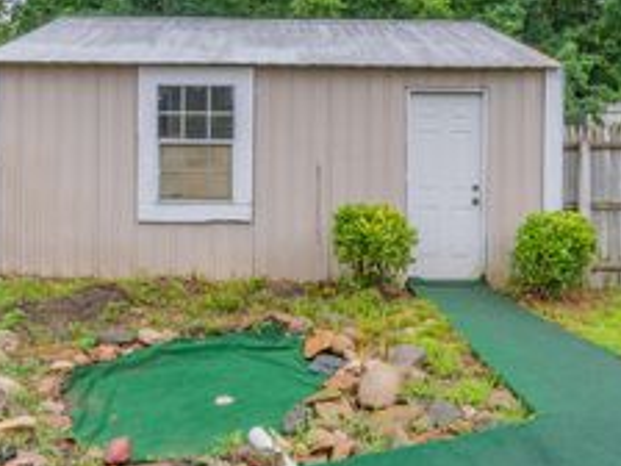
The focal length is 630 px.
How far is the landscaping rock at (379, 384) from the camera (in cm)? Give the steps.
Edge pixels: (379, 360), (379, 409)
Physical size ≈ 28.6 cm
Size in pixels = 409 − 360 = 49 px
Depth = focal length × physical size ÷ size in pixels = 630 × 28.6 ÷ 49 = 367.7 cm
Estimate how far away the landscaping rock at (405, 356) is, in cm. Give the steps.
Edge pixels: (387, 354), (426, 356)
Physical size ≈ 26.9 cm
Size in pixels = √((426 − 387)² + (356 − 354)²) = 39 px
Depth = focal length × physical size ÷ size in pixels = 630 × 26.9 ÷ 39 = 434.5 cm
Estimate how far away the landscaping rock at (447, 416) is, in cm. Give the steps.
Edge pixels: (425, 414), (464, 414)
Physical size ≈ 21.6 cm
Size in pixels = 464 − 425 = 39 px
Depth = focal length × physical size ÷ size in pixels = 630 × 21.6 ÷ 39 = 348.9 cm
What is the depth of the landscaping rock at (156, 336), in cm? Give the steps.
Edge pixels: (136, 336), (177, 336)
Physical size ≈ 30.5 cm
Size in pixels = 177 − 136 = 41 px
Depth = focal length × physical size ÷ size in pixels = 630 × 30.5 ÷ 41 = 468.7 cm
